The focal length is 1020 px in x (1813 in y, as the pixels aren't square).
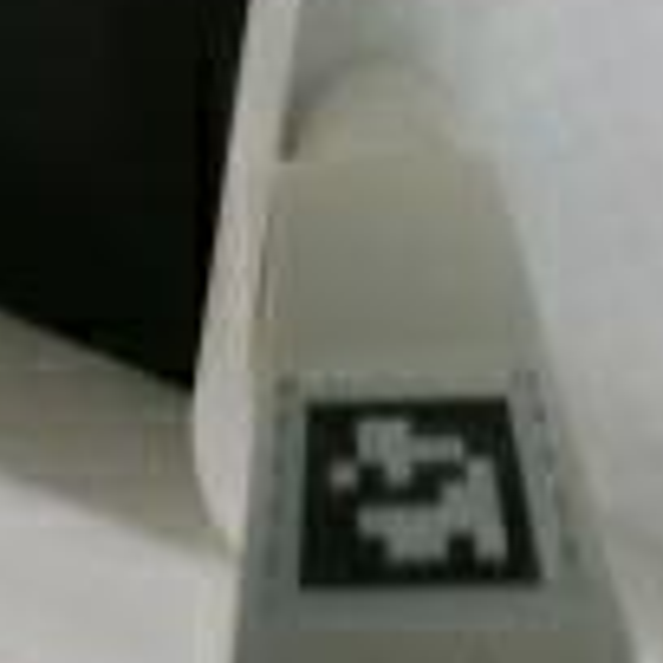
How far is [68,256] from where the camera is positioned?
17.2 centimetres

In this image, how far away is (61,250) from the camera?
172 mm

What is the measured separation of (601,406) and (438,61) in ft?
0.147

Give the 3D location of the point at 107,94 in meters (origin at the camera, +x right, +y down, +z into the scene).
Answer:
(-0.036, -0.022, 0.166)

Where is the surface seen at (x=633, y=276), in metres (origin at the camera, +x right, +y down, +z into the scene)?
(0.051, -0.005, 0.171)

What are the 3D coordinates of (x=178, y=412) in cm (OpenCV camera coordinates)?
(-2.5, 0.8, 17.0)

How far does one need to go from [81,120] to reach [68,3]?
0.035ft

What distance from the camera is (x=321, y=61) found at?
163 mm

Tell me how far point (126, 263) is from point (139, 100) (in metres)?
0.016

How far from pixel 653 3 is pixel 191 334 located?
8.2 centimetres

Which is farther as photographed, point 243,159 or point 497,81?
point 497,81

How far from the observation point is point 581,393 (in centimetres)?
17.5

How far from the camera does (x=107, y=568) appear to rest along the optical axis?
0.151m

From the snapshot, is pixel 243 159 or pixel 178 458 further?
pixel 178 458

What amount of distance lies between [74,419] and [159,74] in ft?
0.110

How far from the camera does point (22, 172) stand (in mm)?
169

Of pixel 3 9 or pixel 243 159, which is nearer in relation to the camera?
pixel 243 159

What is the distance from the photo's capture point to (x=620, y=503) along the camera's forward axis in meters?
0.180

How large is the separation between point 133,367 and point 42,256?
0.018 meters

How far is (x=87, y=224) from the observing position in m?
0.171

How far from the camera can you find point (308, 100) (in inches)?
6.45
